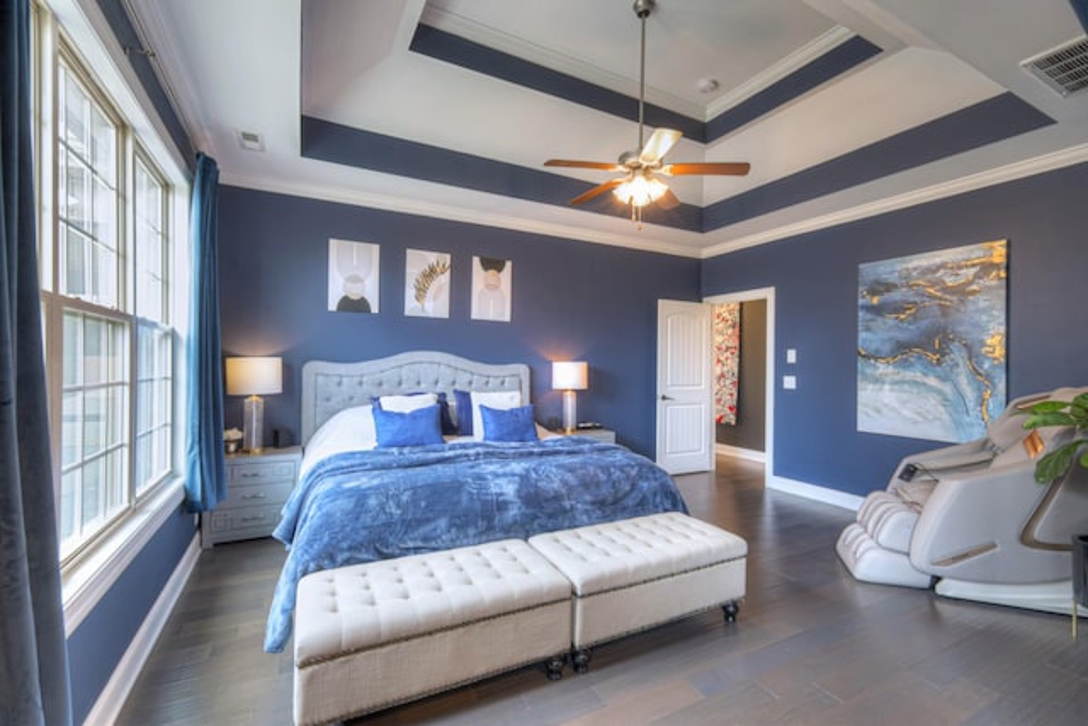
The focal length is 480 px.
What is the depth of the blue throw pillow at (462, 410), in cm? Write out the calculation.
Endpoints: (461, 389), (467, 436)
True span ≈ 40.4 cm
Span in the image = √((467 - 461)² + (436 - 389)²) = 47 px
Distance = focal length × true span / span in the image = 480 × 40.4 / 47 = 412.6 cm
